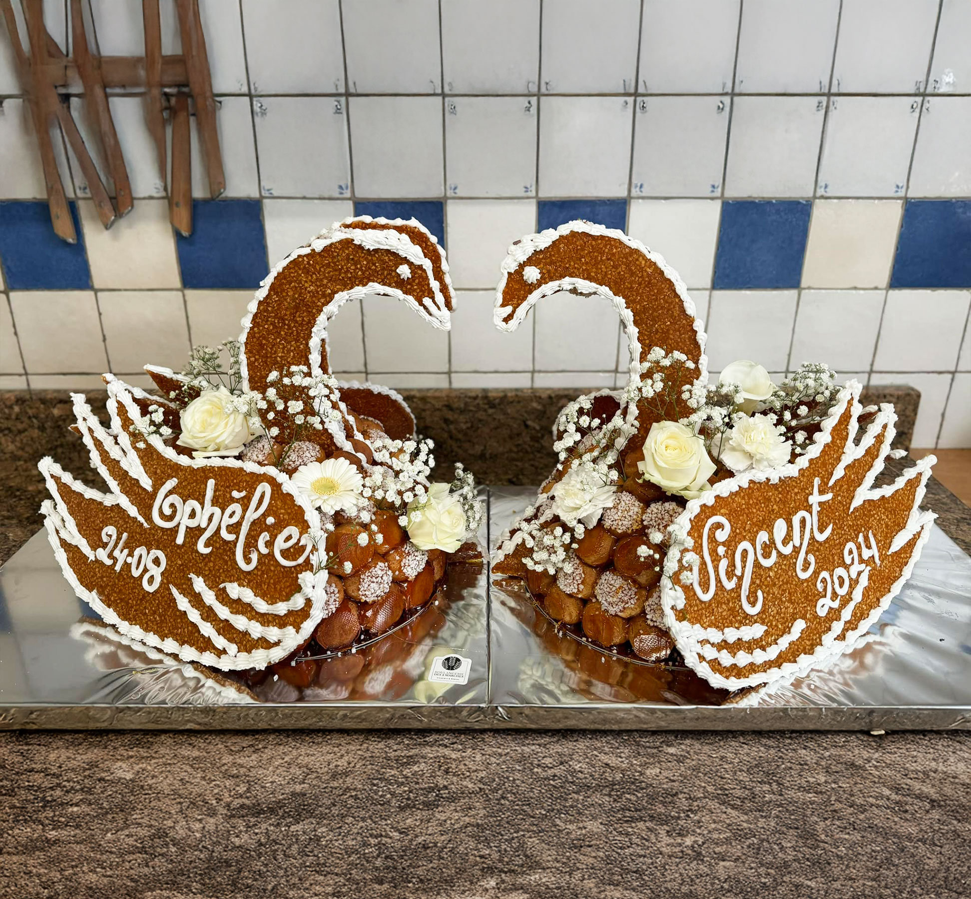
is the swan-shaped croquembouche cake at (x=706, y=489) thinner than 0.8 m across
Yes
What's the distance from my viewpoint to the white ceramic tile at (x=850, y=242)?
About 1.23 m
